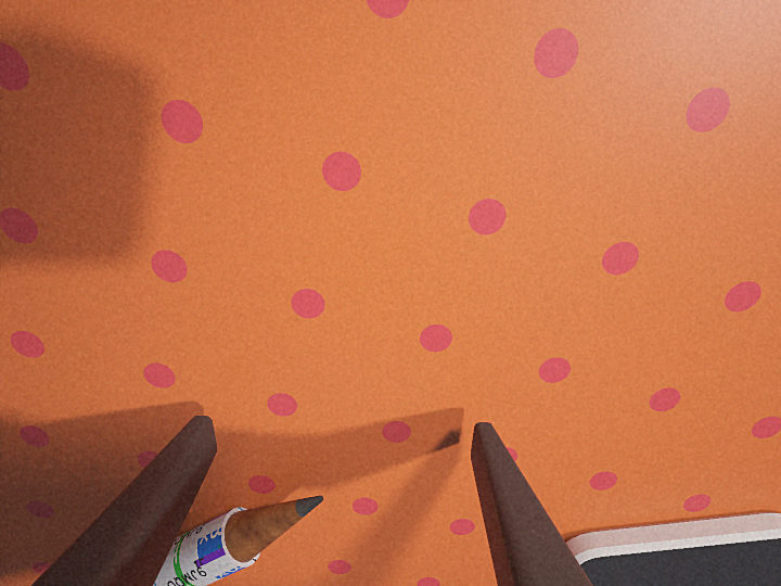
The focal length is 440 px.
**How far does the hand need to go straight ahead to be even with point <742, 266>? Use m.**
Still 0.005 meters.

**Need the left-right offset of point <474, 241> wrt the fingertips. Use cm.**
I'd say 3.0 centimeters right.

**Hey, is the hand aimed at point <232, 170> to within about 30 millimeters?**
No.

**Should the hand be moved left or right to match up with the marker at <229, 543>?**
Left, I think.

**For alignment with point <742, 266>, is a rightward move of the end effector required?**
Yes.

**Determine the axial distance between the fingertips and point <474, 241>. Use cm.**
Point <474, 241> is 0.5 centimeters ahead.

